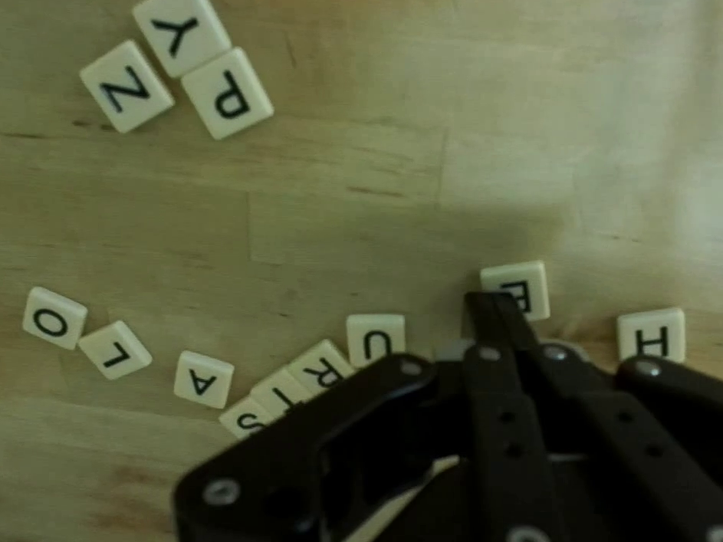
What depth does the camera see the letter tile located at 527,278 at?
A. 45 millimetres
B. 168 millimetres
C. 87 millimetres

B

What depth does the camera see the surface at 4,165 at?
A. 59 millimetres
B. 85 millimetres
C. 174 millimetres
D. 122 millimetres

C

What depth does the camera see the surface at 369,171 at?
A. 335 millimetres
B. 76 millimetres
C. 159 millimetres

C

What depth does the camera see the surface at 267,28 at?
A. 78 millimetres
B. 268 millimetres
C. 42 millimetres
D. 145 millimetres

D

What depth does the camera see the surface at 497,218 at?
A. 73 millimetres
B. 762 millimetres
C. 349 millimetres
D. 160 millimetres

D

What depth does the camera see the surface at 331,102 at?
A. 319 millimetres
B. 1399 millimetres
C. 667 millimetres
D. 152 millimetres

D

